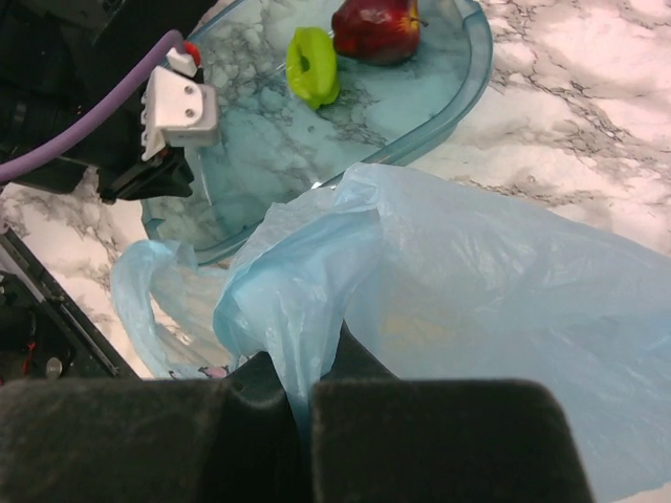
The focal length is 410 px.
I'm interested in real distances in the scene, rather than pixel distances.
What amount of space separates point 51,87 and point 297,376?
304 millimetres

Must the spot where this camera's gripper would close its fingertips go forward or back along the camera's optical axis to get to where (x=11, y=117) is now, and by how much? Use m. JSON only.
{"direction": "forward", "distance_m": 0.123}

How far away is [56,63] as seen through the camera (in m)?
0.27

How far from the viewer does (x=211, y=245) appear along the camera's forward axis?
0.48 metres

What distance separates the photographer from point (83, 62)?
278mm

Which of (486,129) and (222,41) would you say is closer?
(486,129)

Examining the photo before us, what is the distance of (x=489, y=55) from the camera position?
0.40 meters

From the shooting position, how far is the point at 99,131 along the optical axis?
1.042ft

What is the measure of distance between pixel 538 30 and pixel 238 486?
0.47 m

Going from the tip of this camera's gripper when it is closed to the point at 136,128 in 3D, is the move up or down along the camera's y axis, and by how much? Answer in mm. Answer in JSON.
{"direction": "up", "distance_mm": 123}

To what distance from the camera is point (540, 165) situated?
0.36 metres

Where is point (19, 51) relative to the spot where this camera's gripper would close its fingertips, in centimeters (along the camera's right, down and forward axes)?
(-19.1, -14.4, 10.2)

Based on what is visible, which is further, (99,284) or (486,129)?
(99,284)

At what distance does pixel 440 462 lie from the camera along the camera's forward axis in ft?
0.10

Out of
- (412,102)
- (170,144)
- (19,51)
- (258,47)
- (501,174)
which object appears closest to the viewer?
(19,51)

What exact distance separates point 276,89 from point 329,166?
0.13 metres

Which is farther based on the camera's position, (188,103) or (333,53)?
(333,53)

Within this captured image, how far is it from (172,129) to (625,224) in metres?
0.36

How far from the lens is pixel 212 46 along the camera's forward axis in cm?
54.6

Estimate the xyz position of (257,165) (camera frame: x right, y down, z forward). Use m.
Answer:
(-0.095, -0.104, 0.482)

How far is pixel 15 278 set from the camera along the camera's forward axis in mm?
606

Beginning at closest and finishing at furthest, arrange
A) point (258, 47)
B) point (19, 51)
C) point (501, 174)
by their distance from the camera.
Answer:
point (19, 51) < point (501, 174) < point (258, 47)

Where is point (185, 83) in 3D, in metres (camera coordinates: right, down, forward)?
(-0.113, -0.126, 0.301)

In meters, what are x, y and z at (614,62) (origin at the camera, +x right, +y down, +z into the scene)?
(0.243, -0.168, 0.357)

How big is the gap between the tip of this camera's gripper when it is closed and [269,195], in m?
0.34

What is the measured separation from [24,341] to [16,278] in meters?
0.11

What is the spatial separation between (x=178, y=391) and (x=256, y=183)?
46.1 centimetres
